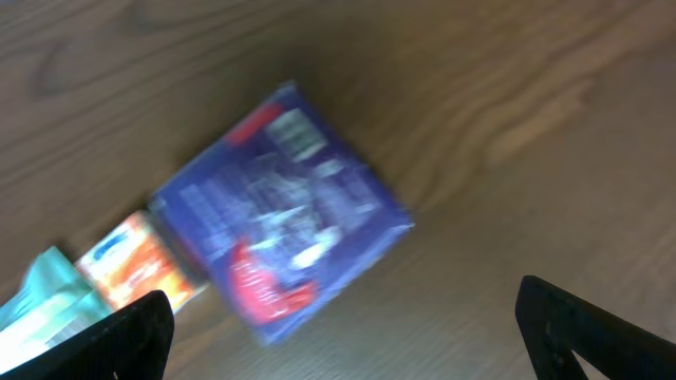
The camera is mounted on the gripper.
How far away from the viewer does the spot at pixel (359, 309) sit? That's 260 mm.
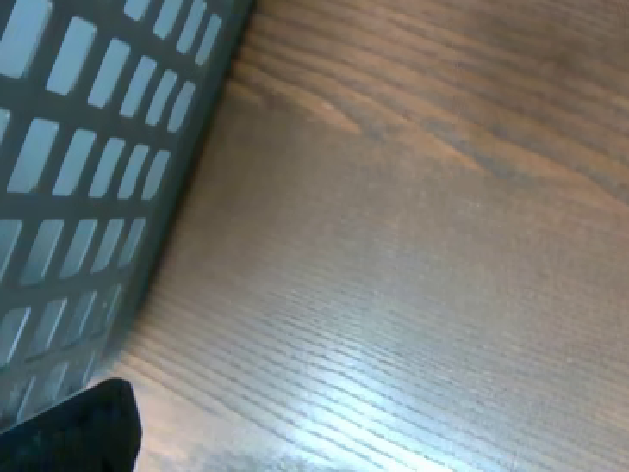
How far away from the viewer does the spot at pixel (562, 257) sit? That's 288 mm.
